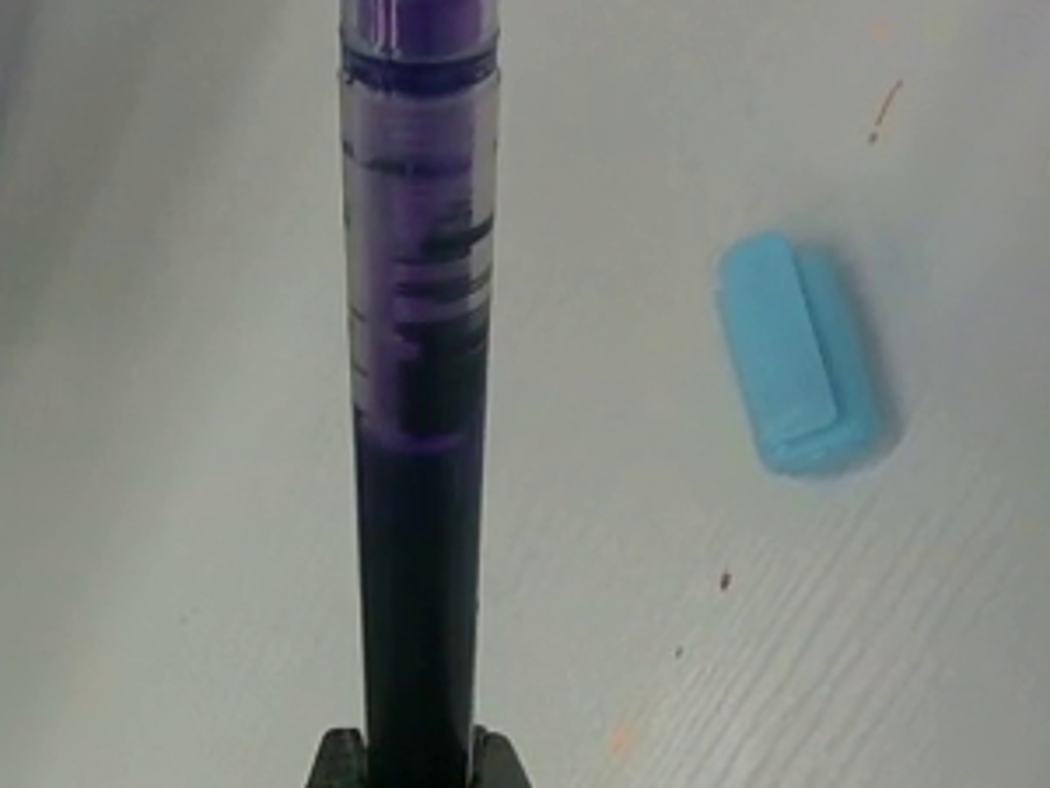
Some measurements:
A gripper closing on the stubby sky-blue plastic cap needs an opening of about 1 inch.
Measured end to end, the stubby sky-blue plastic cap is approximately 2 inches.
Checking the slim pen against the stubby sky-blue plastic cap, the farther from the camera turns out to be the stubby sky-blue plastic cap.
